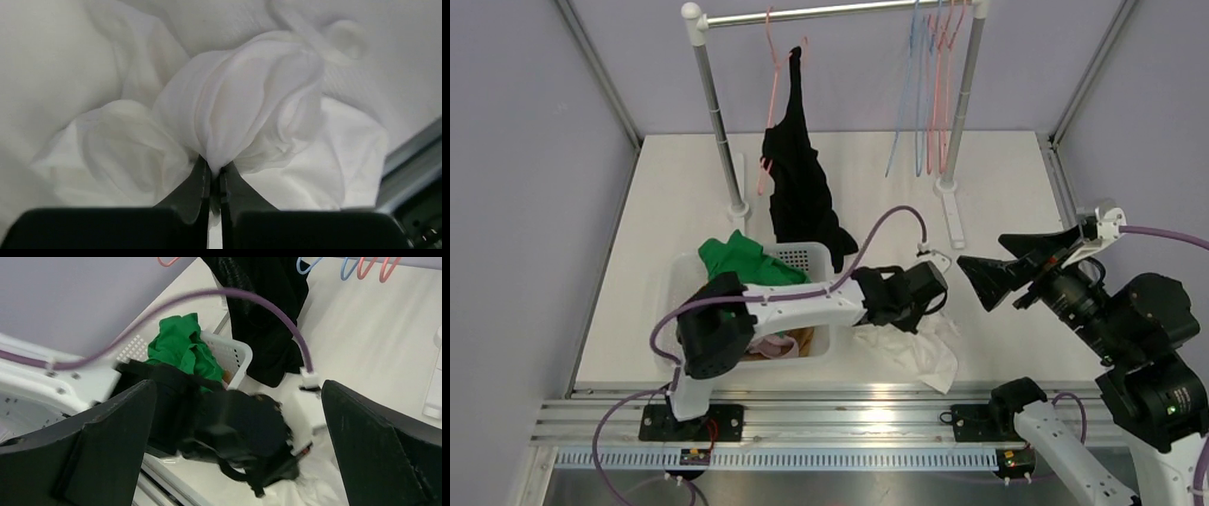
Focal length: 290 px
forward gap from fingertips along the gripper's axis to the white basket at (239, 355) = 0.29 meters.
